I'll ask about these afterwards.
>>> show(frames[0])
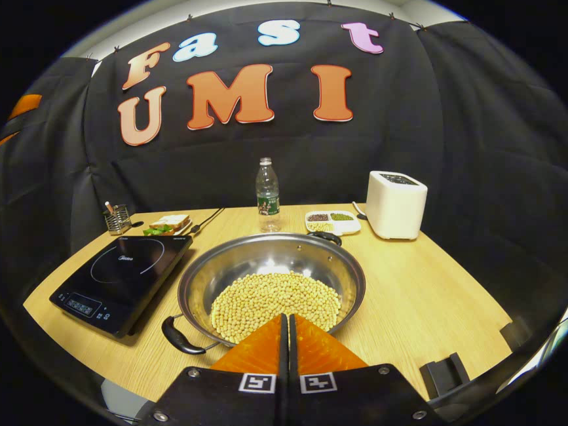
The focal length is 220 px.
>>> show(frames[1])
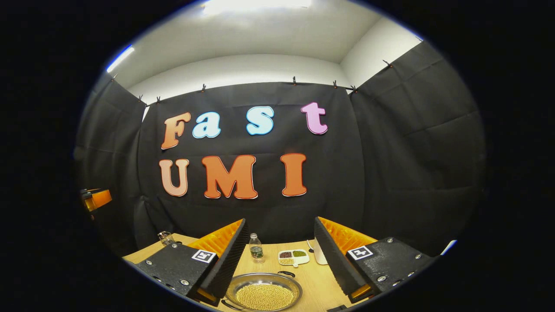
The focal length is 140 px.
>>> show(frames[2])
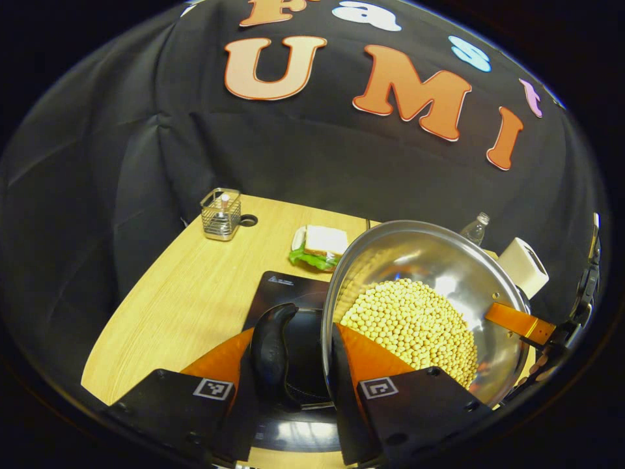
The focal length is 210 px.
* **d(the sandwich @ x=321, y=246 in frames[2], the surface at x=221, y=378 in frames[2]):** 15.9 in
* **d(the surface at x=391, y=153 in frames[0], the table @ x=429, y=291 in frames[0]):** 26.1 in
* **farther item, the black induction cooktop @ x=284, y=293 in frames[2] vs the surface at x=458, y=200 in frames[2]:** The surface at x=458, y=200 in frames[2]
